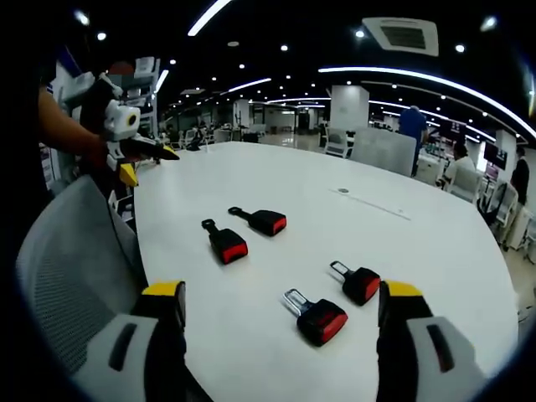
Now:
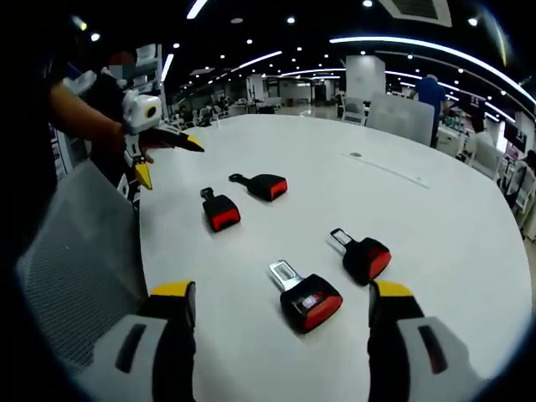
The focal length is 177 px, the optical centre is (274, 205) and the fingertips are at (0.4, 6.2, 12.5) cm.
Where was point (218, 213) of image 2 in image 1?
[228, 247]
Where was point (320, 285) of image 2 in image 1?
[330, 306]
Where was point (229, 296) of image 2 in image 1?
[250, 323]
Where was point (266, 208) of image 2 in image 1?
[269, 242]
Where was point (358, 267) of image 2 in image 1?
[356, 292]
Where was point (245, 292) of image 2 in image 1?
[264, 318]
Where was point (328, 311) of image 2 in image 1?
[338, 327]
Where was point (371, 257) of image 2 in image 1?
[366, 283]
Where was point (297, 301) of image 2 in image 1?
[313, 321]
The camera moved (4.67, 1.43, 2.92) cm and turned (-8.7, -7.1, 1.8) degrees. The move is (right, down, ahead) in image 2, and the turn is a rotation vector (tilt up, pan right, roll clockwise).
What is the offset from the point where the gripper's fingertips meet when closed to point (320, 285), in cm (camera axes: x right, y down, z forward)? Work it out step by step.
In image 1: (330, 306)
Lens distortion: too large to triangulate
Depth: about 15.0 cm
Right of the camera: about 4.3 cm
Down from the camera: about 7.5 cm
From the fingertips = (right, down, depth) - fingertips = (4.3, 7.5, 15.0) - (0.4, 6.2, 12.5) = (3.9, 1.3, 2.5) cm
Between the fingers? no
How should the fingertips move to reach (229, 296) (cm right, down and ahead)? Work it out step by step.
In image 1: (250, 323)
Lens distortion: large, but it has little effect on this depth
Without the rotation = (250, 323) rotated by (8.7, 7.1, -1.8) degrees = (276, 287)
Shift in x = 276 - 229 = 47 px
Pixels from centre = 276 - 274 = 2 px
Depth = (focal length * move right - pixels from centre * move ahead) / shift = (177 * 4.67 - 2 * 2.92) / 47 = (826.59 - 5.84) / 47 = 820.75 / 47 = 17.5 cm
Right of the camera: about -5.0 cm
Down from the camera: about 10.3 cm
From the fingertips = (right, down, depth) - fingertips = (-5.0, 10.3, 17.5) - (0.4, 6.2, 12.5) = (-5.4, 4.1, 5.0) cm
Between the fingers? no
